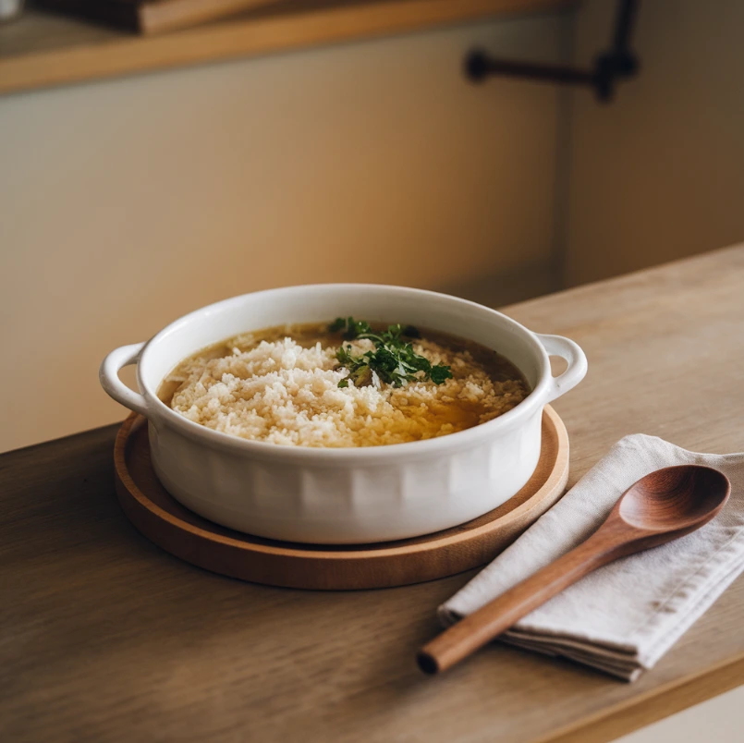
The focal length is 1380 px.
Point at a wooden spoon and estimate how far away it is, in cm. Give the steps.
Pixel: (614, 540)
Edge pixels: (420, 664), (722, 473)
Size in the image = √((722 - 420)² + (664 - 473)²) = 357 px
Actual size ≈ 18.5 cm
Distance from the camera = focal length · actual size / size in the image = 1380 · 18.5 / 357 = 71.5 cm
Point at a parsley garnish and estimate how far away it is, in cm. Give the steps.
Pixel: (384, 356)
Edge pixels: (328, 329), (450, 377)
Size in the image = √((450 - 328)² + (377 - 329)²) = 131 px
Actual size ≈ 7.7 cm
Distance from the camera = focal length · actual size / size in the image = 1380 · 7.7 / 131 = 81.1 cm
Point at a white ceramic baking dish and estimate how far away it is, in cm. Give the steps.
Pixel: (344, 472)
Edge pixels: (115, 398), (540, 424)
Size in the image = √((540 - 115)² + (424 - 398)²) = 426 px
Actual size ≈ 22.2 cm
Distance from the camera = focal length · actual size / size in the image = 1380 · 22.2 / 426 = 71.9 cm
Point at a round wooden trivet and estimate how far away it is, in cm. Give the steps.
Pixel: (332, 557)
Edge pixels: (128, 517), (542, 513)
Size in the image = √((542 - 128)² + (517 - 513)²) = 414 px
Actual size ≈ 21.8 cm
Distance from the camera = focal length · actual size / size in the image = 1380 · 21.8 / 414 = 72.7 cm
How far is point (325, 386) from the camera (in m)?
0.78
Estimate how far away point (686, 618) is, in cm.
68.1
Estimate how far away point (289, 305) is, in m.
0.88
